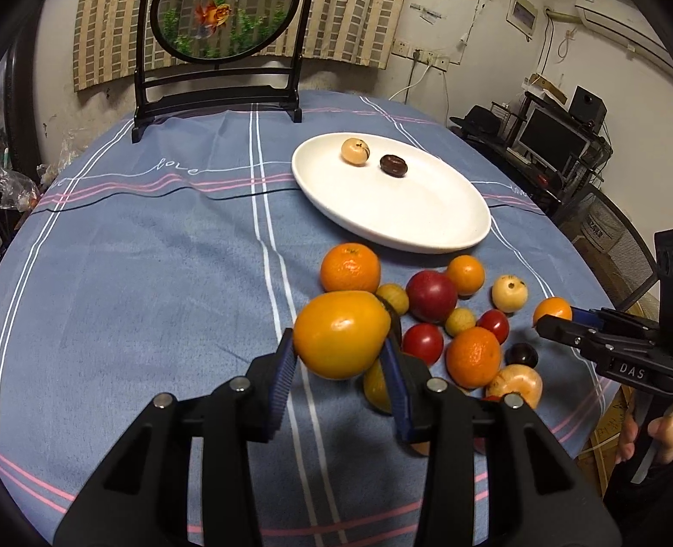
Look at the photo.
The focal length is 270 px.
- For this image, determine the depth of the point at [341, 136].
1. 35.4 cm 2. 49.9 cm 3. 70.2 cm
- 1
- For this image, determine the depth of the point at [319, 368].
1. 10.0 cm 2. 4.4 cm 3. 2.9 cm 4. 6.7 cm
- 1
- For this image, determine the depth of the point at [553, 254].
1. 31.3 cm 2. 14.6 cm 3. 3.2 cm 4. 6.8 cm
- 1
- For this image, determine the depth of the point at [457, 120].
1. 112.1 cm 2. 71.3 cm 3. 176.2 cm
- 1
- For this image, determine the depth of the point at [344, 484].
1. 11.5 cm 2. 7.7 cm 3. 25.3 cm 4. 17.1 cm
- 1
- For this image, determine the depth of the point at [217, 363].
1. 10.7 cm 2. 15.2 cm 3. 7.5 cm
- 2
